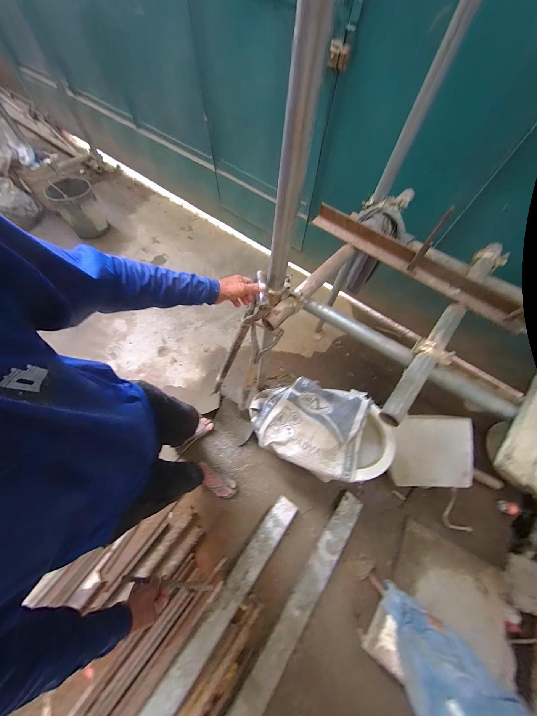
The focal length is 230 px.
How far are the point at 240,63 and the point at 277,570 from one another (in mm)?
2544

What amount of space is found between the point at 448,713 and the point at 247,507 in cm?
92.2

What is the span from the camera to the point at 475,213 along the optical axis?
1.03 m

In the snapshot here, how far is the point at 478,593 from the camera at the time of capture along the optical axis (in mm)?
1109

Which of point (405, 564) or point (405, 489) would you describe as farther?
point (405, 489)

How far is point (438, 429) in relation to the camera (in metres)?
1.14

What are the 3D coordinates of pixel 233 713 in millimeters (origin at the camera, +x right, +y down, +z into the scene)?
(-131, 1349, 874)

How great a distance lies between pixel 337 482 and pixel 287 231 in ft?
4.14

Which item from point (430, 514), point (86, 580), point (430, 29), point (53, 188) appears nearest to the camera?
point (430, 29)

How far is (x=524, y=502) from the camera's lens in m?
1.32

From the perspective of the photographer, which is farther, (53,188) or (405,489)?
(53,188)

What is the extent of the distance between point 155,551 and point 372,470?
1059 mm

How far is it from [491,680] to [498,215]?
1832mm

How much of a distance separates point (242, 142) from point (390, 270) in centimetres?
127.8

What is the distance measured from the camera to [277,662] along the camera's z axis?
94.1 centimetres

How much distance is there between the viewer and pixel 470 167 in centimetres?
99.8

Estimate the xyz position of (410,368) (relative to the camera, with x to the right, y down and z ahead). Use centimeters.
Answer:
(36.4, 2.7, 59.1)

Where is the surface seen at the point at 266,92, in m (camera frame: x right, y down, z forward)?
(-0.009, -1.436, 1.244)

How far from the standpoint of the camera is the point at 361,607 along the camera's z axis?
1.02 metres

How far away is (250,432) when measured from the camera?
1.25 metres

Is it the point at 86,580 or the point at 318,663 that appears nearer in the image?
the point at 318,663

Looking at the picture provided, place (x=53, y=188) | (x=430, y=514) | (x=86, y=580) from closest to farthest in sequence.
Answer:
(x=86, y=580), (x=430, y=514), (x=53, y=188)

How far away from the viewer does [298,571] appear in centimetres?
105.1
